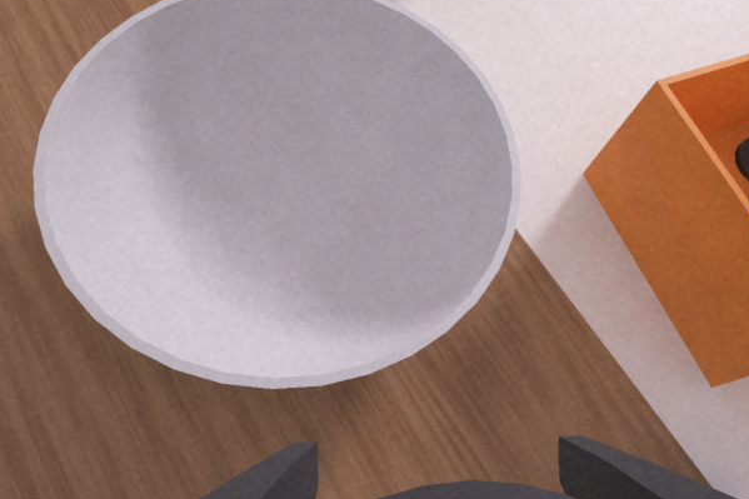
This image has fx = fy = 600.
claw tip to the bowl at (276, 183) distance: 13.6 cm
horizontal and vertical TCP correction for pixel (370, 330): left 2.0 cm, then up 2.2 cm
gap fingertips pixel (497, 154): 11.0 cm
measured depth of pixel (370, 330): 20.7 cm
